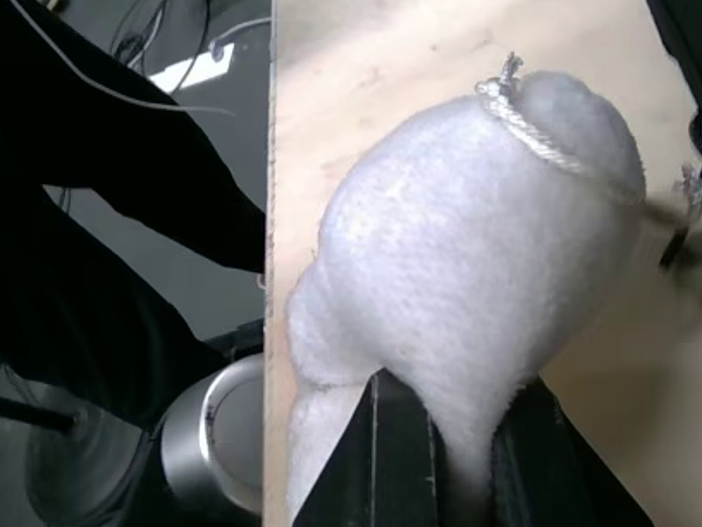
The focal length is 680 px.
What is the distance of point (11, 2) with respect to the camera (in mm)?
636

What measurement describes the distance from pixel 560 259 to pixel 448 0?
15.5 cm

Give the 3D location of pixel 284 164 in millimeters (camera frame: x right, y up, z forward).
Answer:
(-21, 31, 223)

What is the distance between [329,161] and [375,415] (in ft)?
0.483

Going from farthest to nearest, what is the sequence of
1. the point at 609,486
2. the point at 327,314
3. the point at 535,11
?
the point at 535,11 > the point at 327,314 > the point at 609,486

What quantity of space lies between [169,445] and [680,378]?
0.308 metres

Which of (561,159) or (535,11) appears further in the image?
(535,11)

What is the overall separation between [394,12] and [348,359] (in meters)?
0.159

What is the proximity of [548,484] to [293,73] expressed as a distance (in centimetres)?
19.9

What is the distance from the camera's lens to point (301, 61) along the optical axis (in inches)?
9.42

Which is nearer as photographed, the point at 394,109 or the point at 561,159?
the point at 561,159

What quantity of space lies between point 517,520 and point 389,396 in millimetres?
19

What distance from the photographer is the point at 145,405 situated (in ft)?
2.441

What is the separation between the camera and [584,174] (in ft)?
0.248

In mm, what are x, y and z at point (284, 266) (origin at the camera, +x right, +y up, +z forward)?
(-19, -1, 204)

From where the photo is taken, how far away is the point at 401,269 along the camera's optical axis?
3.06 inches

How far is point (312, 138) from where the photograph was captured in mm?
220

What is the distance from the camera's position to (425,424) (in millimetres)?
70

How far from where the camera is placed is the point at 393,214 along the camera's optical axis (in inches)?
3.15

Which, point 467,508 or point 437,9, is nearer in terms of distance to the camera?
point 467,508

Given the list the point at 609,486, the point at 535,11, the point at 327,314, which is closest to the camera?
the point at 609,486

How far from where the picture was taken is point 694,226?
114 mm

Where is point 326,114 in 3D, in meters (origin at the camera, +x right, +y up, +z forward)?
(-0.008, 0.047, 0.221)
